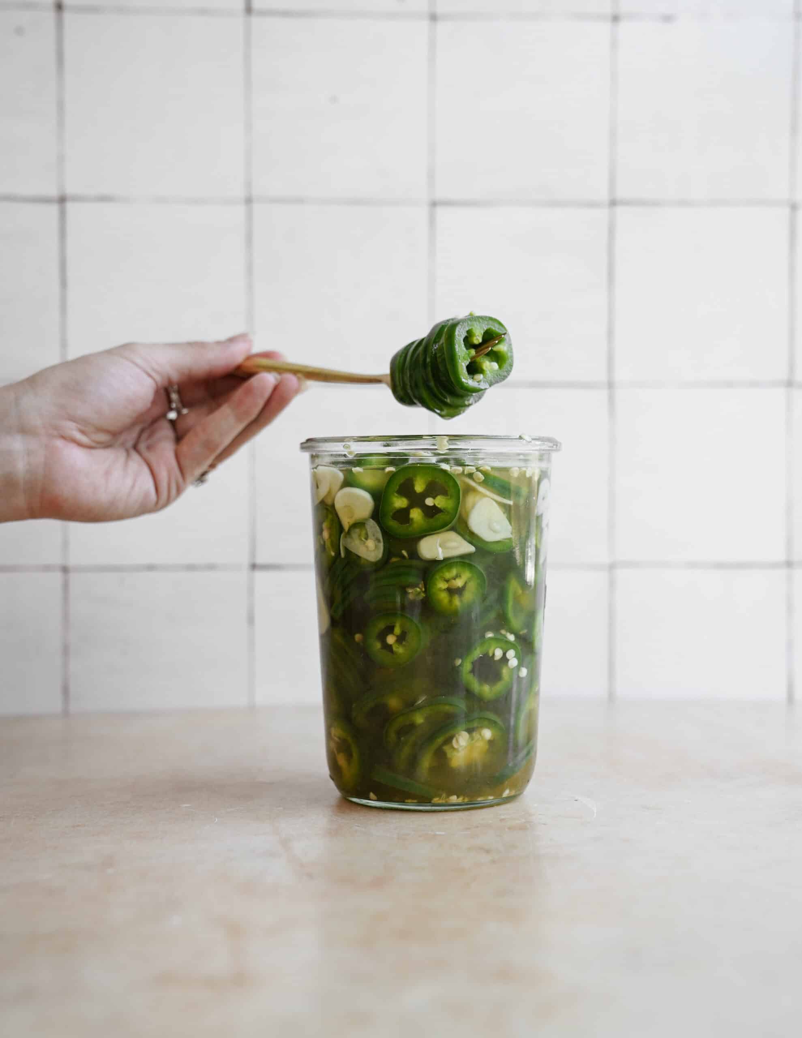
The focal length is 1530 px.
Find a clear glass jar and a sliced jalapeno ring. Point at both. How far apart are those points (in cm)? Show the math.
Clear glass jar: pixel (432, 612), depth ≈ 59.4 cm
Sliced jalapeno ring: pixel (463, 753), depth ≈ 60.2 cm
Offset across the image ≈ 5.7 cm
Depth offset = 60.2 - 59.4 = 0.8 cm
Total distance = √(offset across the image² + depth offset²) = √(5.7² + 0.8²) = 5.8 cm
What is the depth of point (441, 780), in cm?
60.3
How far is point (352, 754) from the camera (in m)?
0.616
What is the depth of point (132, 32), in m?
0.888
